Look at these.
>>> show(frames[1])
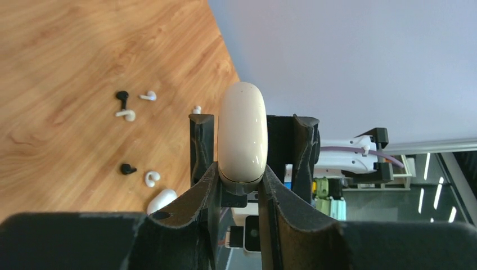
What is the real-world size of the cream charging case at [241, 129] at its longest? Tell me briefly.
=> Probably 0.053 metres.
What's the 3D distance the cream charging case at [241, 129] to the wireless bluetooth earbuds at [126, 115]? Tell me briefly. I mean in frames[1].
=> 0.345 metres
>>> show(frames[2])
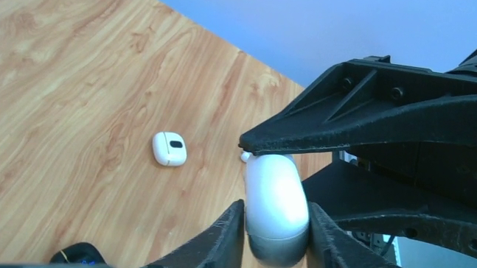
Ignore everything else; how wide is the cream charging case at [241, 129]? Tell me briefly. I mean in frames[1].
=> Approximately 0.021 metres.
